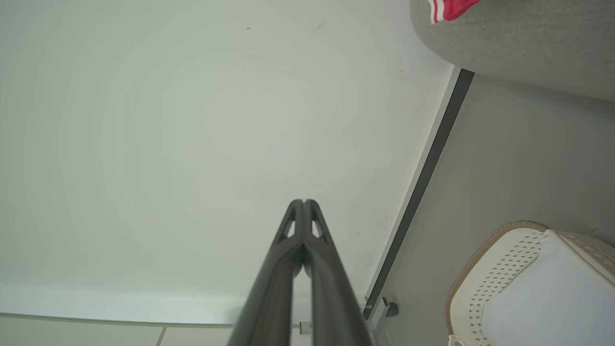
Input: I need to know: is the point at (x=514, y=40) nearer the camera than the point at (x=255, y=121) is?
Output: yes
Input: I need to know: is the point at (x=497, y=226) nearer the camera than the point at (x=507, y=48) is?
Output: no
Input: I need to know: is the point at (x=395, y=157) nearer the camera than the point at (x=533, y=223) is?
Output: no
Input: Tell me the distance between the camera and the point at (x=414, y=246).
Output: From where the picture was taken, the point at (x=414, y=246) is about 86.1cm away.
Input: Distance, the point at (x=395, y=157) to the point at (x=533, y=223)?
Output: From the point at (x=395, y=157) to the point at (x=533, y=223) it is 44.9cm.
